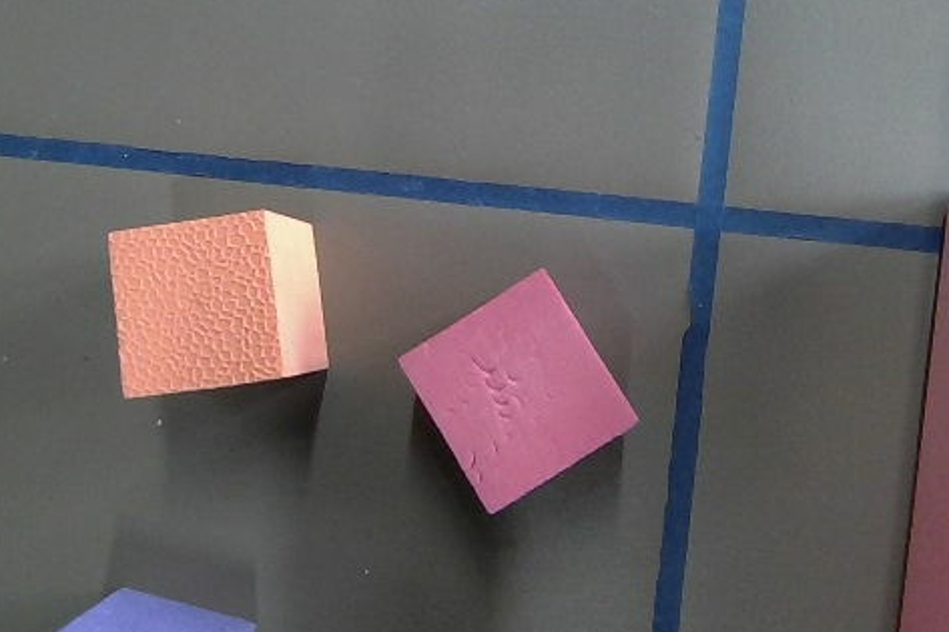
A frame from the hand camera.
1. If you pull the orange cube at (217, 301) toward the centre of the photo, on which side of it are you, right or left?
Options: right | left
right
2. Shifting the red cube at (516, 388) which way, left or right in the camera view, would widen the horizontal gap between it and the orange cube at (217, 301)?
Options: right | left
right
